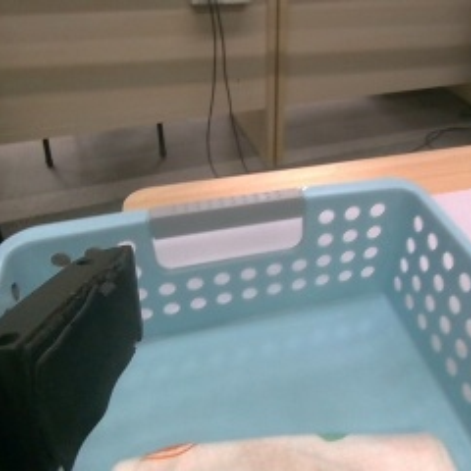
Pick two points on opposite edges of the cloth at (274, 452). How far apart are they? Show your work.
Real span: about 12.8 cm
Edge pixels: (154, 452), (446, 452)
Span in pixels = 446 - 154 = 292 px
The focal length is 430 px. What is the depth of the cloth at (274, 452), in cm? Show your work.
Distance = focal length * real span / span in pixels = 430 * 12.8 / 292 = 18.8 cm
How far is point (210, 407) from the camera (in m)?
0.221
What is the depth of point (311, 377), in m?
0.235
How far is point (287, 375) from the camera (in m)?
0.235
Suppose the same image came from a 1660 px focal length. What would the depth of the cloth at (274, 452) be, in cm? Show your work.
Distance = focal length * real span / span in pixels = 1660 * 12.8 / 292 = 72.8 cm
